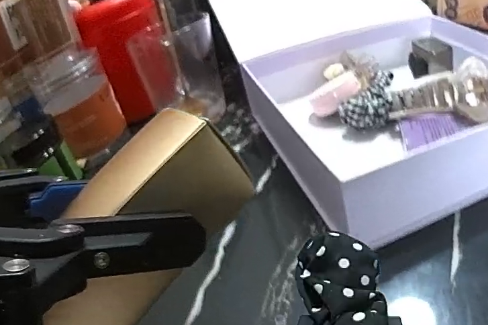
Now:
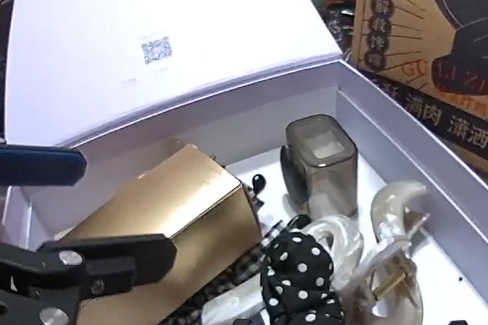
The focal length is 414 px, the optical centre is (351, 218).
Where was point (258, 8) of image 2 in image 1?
out of view
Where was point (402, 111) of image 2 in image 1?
[471, 31]
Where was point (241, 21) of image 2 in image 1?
out of view
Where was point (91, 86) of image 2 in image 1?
[289, 23]
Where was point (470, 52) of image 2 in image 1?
out of view
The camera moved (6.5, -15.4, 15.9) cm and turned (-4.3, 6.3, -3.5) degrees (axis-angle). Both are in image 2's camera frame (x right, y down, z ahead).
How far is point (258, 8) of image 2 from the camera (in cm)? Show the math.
Match in image 1: out of view, so can't triangulate
Depth: about 24.9 cm
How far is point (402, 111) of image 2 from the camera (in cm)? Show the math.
Match in image 1: (471, 31)
Lens distortion: too large to triangulate
Depth: about 21.3 cm
